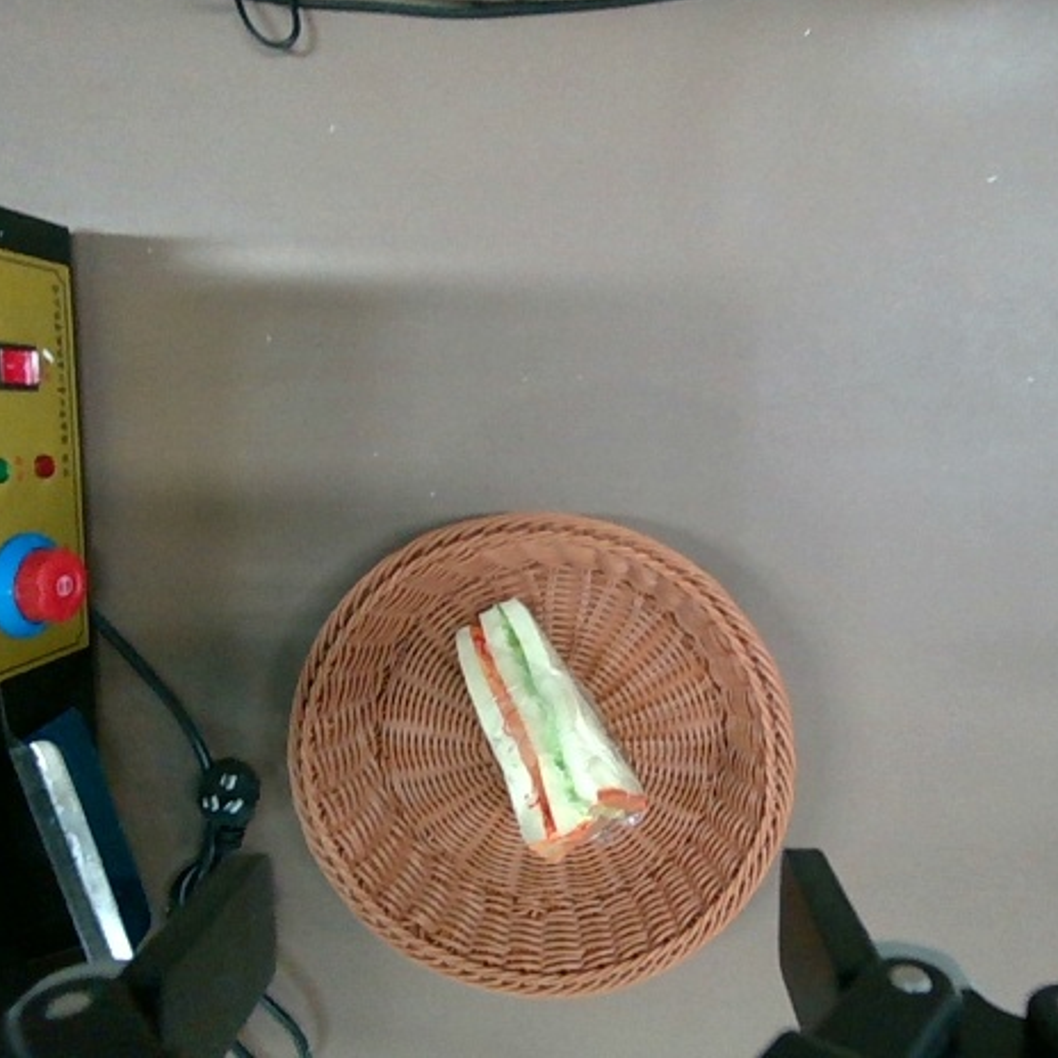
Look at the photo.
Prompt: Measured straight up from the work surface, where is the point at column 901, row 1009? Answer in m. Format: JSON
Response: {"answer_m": 0.445}

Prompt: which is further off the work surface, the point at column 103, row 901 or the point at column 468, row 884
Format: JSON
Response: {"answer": "point at column 103, row 901"}

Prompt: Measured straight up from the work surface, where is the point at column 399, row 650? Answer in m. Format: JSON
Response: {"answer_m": 0.017}

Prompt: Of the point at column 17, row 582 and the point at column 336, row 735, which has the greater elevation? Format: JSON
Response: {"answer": "point at column 17, row 582"}

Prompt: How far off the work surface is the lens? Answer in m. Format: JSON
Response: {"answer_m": 0.542}

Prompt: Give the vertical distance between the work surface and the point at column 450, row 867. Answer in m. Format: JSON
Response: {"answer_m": 0.018}

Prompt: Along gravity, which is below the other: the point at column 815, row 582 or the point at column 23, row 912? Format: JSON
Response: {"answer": "point at column 815, row 582"}

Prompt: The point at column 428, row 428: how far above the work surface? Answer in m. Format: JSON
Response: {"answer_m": 0.000}

